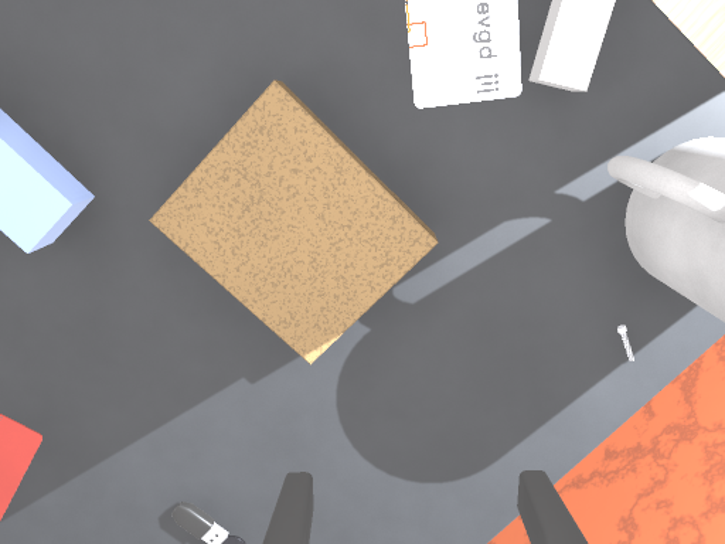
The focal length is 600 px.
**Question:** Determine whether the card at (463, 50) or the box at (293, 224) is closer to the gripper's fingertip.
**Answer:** box

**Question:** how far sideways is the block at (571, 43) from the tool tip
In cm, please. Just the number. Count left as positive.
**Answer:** -8.4

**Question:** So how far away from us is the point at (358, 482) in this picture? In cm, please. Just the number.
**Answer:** 36.9

